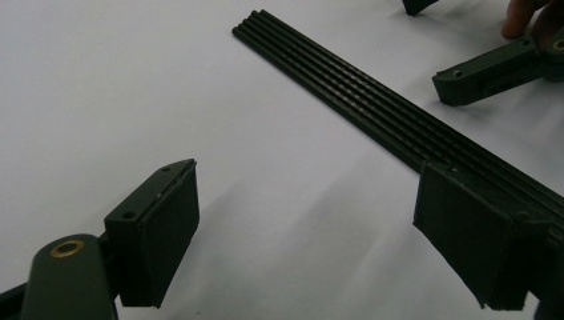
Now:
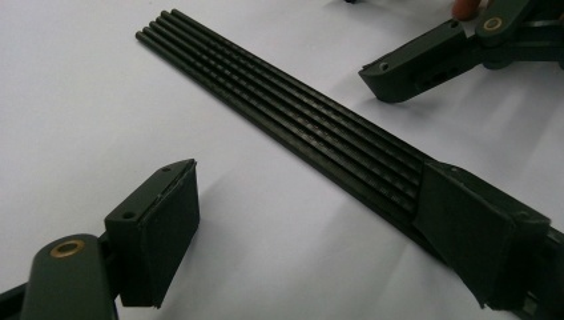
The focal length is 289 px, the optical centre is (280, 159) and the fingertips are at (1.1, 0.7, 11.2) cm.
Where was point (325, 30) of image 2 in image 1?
[392, 37]
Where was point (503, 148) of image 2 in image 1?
[551, 151]
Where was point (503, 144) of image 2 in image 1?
[551, 148]
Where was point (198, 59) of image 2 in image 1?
[289, 55]
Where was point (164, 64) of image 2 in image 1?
[258, 57]
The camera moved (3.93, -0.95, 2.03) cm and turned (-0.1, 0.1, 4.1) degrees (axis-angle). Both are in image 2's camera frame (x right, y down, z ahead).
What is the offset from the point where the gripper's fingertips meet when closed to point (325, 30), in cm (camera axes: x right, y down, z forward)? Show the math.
Same point in image 1: (392, 37)
Lens distortion: small
Corrected for the turn = (392, 37) rotated by (0.1, -0.1, -4.1) degrees = (382, 29)
Parallax in x = 382 - 325 = 57 px
Pixels from centre = 382 - 280 = 102 px
Depth = (focal length · move right - pixels from centre · move ahead) / parallax = (289 · 3.93 - 102 · 2.03) / 57 = (1135.77 - 207.06) / 57 = 928.71 / 57 = 16.3 cm
Right of the camera = (x - centre x) · depth / focal length = (325 - 280) · 16.3 / 289 = 2.5 cm
Down from the camera = (y - centre y) · depth / focal length = (30 - 159) · 16.3 / 289 = -7.3 cm
Offset = (right, down, depth) - fingertips = (2.5, -7.3, 16.3) - (1.1, 0.7, 11.2) = (1.4, -8.0, 5.1) cm
Between the fingers? no
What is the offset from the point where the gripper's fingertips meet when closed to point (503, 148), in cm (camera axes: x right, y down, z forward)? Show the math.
Same point in image 1: (551, 151)
Lens distortion: small
Corrected for the turn = (551, 151) rotated by (0.1, -0.1, -4.1) degrees = (549, 131)
Parallax in x = 549 - 503 = 46 px
Pixels from centre = 549 - 280 = 269 px
Depth = (focal length · move right - pixels from centre · move ahead) / parallax = (289 · 3.93 - 269 · 2.03) / 46 = (1135.77 - 546.07) / 46 = 589.7 / 46 = 12.8 cm
Right of the camera = (x - centre x) · depth / focal length = (503 - 280) · 12.8 / 289 = 9.9 cm
Down from the camera = (y - centre y) · depth / focal length = (148 - 159) · 12.8 / 289 = -0.5 cm
Offset = (right, down, depth) - fingertips = (9.9, -0.5, 12.8) - (1.1, 0.7, 11.2) = (8.8, -1.2, 1.6) cm
Between the fingers? no
